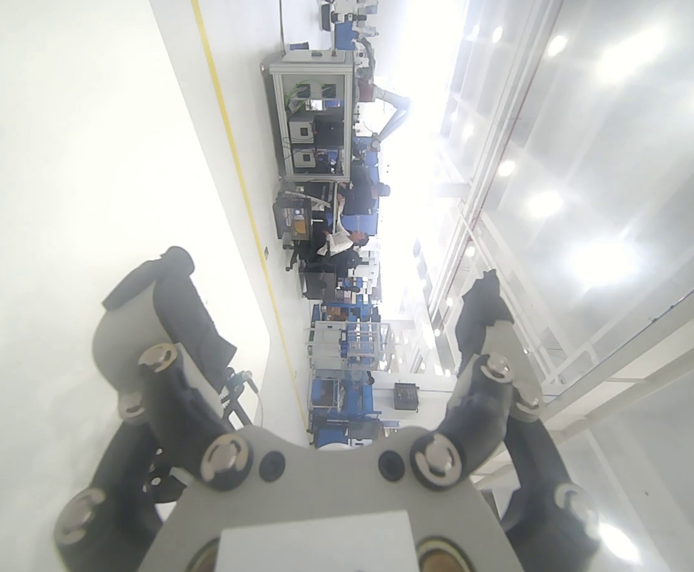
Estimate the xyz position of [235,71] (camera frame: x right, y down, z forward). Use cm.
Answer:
(-89.3, -171.7, 207.6)

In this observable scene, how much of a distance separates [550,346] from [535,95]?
469.3 cm

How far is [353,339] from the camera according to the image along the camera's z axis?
693.9 cm

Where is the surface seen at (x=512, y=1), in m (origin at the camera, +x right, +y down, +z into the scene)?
(3.187, -5.520, 5.105)

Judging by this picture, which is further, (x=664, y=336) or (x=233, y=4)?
(x=664, y=336)

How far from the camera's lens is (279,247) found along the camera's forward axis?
3569mm

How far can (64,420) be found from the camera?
10.52 inches

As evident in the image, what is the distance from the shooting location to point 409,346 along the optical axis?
8.18m

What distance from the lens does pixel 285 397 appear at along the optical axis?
437.5cm

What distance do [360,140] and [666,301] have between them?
4222mm

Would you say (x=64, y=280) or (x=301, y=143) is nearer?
(x=64, y=280)

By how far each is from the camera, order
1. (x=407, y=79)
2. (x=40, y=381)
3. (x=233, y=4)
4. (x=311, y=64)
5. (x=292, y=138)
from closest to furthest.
(x=40, y=381)
(x=233, y=4)
(x=311, y=64)
(x=292, y=138)
(x=407, y=79)

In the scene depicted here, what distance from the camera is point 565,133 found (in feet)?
14.91

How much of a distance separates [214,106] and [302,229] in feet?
6.18

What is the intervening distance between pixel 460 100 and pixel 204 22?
6.59 m

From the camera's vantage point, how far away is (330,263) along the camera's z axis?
447.2 cm

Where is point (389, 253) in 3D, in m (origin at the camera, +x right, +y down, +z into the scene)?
(1.127, -0.912, 7.378)

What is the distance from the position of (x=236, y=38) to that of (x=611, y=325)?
559.0 centimetres

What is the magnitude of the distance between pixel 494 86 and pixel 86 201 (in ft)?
25.51

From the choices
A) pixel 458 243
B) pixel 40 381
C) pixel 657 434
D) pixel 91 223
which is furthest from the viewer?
pixel 458 243

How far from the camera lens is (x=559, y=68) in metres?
4.59

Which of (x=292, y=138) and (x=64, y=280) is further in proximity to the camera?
(x=292, y=138)

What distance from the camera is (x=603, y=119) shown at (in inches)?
155.72
